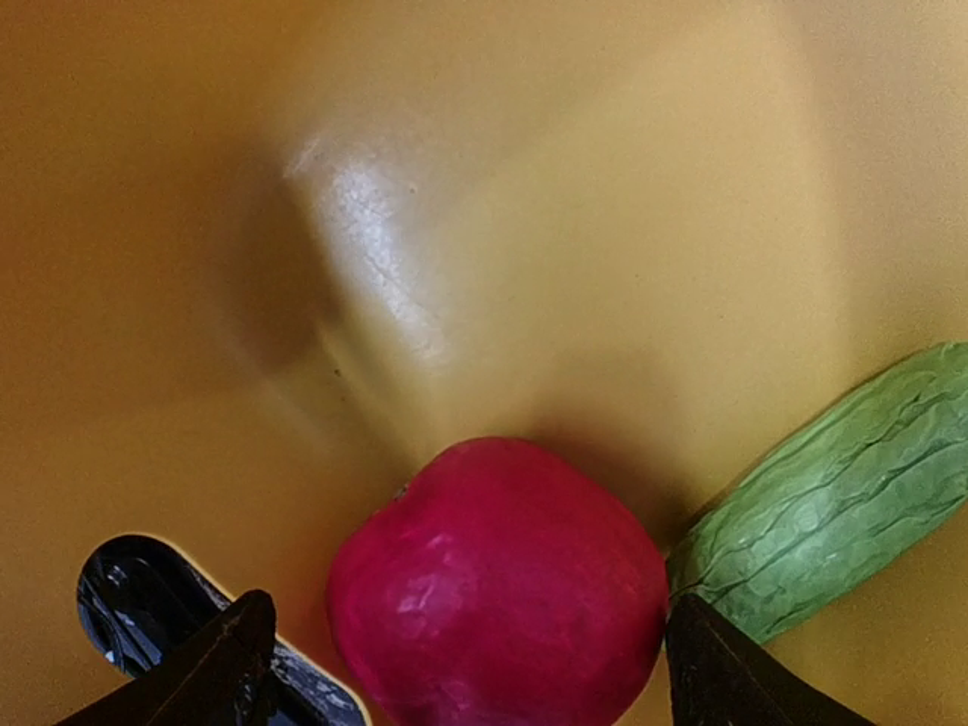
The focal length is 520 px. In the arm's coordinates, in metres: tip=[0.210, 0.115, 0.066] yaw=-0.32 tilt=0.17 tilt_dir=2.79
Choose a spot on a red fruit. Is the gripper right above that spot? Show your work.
Red fruit: pixel (499, 581)
Spot straight below the gripper: (471, 626)
Gap right in the image ≈ 0.005 m
Gap up in the image ≈ 0.013 m
Image right, in the arm's axes = (cos(yaw), sin(yaw)) = (cos(-0.32), sin(-0.32)) = (0.949, -0.315)
Image up, in the arm's axes = (-sin(yaw), cos(yaw)) = (0.315, 0.949)
Move = gap right × image right + gap up × image up = 0.005 × (0.949, -0.315) + 0.013 × (0.315, 0.949) = (0.009, 0.011) m
Goal = tip + move = (0.210, 0.115) + (0.009, 0.011) = (0.219, 0.126) m
Length of the move = √(0.009² + 0.011²) = 0.014 m
Lined up (within 0.02 m)? 0.014 < 0.02, so yes
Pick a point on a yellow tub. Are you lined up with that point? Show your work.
Yellow tub: pixel (456, 227)
Spot straight below the gripper: (471, 626)
Gap right in the image ≈ -0.012 m
Gap up in the image ≈ 0.065 m
Image right, in the arm's axes = (cos(yaw), sin(yaw)) = (cos(-0.32), sin(-0.32)) = (0.949, -0.315)
Image up, in the arm's axes = (-sin(yaw), cos(yaw)) = (0.315, 0.949)
Move = gap right × image right + gap up × image up = -0.012 × (0.949, -0.315) + 0.065 × (0.315, 0.949) = (0.009, 0.065) m
Goal = tip + move = (0.210, 0.115) + (0.009, 0.065) = (0.219, 0.180) m
Length of the move = √(0.009² + 0.065²) = 0.066 m
Lined up (within 0.02 m)? 0.066 ≥ 0.02, so no
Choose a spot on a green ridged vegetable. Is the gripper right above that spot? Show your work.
Green ridged vegetable: pixel (832, 484)
Spot straight below the gripper: (471, 626)
Gap right in the image ≈ 0.076 m
Gap up in the image ≈ 0.022 m
Image right, in the arm's axes = (cos(yaw), sin(yaw)) = (cos(-0.32), sin(-0.32)) = (0.949, -0.315)
Image up, in the arm's axes = (-sin(yaw), cos(yaw)) = (0.315, 0.949)
Move = gap right × image right + gap up × image up = 0.076 × (0.949, -0.315) + 0.022 × (0.315, 0.949) = (0.079, -0.003) m
Goal = tip + move = (0.210, 0.115) + (0.079, -0.003) = (0.289, 0.112) m
Length of the move = √(0.079² + (-0.003)²) = 0.079 m
Lined up (within 0.02 m)? 0.079 ≥ 0.02, so no
